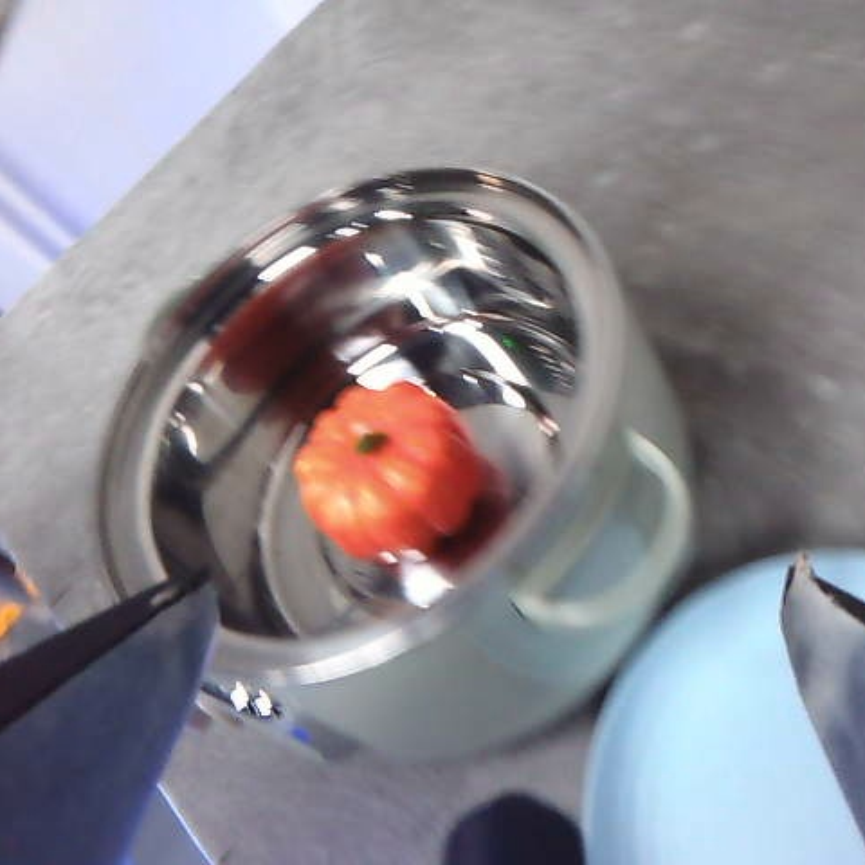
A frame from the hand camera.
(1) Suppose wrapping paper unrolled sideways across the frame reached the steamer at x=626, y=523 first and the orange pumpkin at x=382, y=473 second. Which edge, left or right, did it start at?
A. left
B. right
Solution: B.
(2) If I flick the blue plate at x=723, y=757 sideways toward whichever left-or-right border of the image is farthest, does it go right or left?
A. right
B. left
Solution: B.
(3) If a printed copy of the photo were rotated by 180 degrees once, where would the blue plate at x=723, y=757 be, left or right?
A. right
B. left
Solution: B.
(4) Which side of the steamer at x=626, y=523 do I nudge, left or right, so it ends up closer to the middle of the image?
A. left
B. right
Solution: B.
